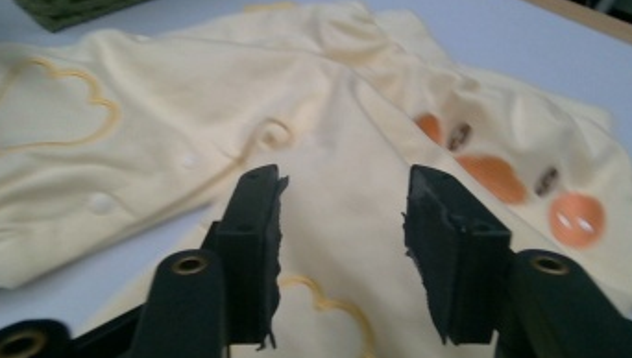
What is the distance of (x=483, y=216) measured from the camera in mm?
76

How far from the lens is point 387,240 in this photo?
154 millimetres

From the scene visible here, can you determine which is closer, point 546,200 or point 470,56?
point 546,200

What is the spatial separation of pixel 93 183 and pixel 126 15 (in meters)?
0.18

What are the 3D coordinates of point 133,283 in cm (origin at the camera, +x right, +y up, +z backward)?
(-7.6, -4.4, -16.7)

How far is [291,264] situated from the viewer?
0.17 m

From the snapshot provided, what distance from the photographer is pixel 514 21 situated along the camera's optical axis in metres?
0.35

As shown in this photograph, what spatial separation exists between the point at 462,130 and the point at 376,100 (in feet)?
0.16

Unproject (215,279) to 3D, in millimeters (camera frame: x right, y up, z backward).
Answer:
(-16, -16, -64)

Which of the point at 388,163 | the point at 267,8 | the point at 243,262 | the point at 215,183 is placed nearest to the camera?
the point at 243,262

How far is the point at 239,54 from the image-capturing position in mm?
222

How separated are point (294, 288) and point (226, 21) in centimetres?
21.1

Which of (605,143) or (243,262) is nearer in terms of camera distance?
(243,262)

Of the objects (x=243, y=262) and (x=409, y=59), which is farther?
(x=409, y=59)

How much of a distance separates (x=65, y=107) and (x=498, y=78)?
0.24 meters

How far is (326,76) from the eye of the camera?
0.23 meters

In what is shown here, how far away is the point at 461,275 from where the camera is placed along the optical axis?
0.07m

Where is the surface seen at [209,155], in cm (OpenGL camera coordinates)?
(-5.0, 1.1, -18.9)

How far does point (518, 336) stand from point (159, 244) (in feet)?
0.50

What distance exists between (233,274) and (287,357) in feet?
0.30

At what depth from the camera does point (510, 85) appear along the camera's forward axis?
0.776ft

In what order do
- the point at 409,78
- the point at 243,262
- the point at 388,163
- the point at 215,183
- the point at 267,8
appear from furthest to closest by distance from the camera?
1. the point at 267,8
2. the point at 409,78
3. the point at 215,183
4. the point at 388,163
5. the point at 243,262

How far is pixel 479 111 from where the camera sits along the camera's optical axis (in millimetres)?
208
